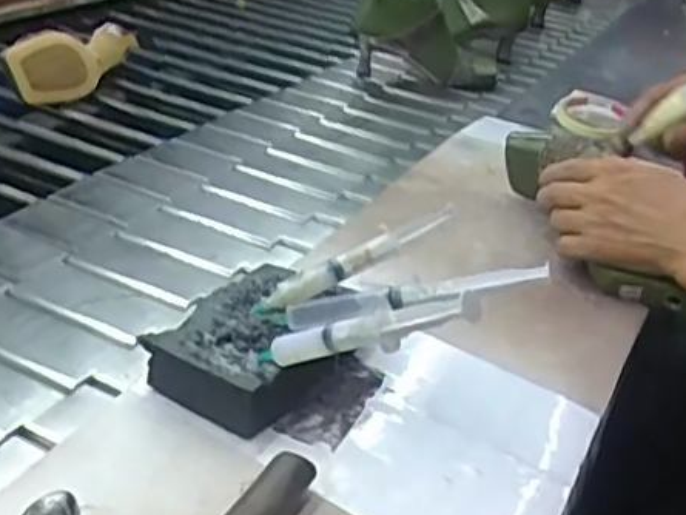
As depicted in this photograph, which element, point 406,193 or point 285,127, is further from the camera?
point 285,127

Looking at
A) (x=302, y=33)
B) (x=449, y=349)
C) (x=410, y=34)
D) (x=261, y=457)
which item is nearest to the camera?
(x=261, y=457)

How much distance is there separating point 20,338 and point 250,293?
201mm

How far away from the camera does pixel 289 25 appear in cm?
157.6

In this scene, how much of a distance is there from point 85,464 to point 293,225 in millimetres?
440

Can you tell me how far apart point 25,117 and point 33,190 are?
0.17 m

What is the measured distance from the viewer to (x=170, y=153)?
97.6cm

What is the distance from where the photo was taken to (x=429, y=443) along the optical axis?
19.90 inches

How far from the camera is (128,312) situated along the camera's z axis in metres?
0.68

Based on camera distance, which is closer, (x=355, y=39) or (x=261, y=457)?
(x=261, y=457)

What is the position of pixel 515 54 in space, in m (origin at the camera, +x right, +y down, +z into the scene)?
(0.284, -0.334, 1.440)

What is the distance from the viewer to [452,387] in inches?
21.77

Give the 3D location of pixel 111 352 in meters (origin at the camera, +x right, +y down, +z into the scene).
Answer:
(-0.168, 0.069, 0.637)

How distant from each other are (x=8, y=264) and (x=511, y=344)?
1.356 ft

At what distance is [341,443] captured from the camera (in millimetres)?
494

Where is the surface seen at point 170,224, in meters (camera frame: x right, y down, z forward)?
(-0.162, -0.031, 0.822)

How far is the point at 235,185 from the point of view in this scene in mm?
924

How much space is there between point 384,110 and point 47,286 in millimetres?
621

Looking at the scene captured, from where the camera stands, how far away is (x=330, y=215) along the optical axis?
0.90 m

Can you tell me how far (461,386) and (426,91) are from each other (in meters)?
0.83

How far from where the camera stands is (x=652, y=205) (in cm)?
64.6

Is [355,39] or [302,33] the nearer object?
[355,39]

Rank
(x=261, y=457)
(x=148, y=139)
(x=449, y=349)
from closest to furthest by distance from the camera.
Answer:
(x=261, y=457) → (x=449, y=349) → (x=148, y=139)
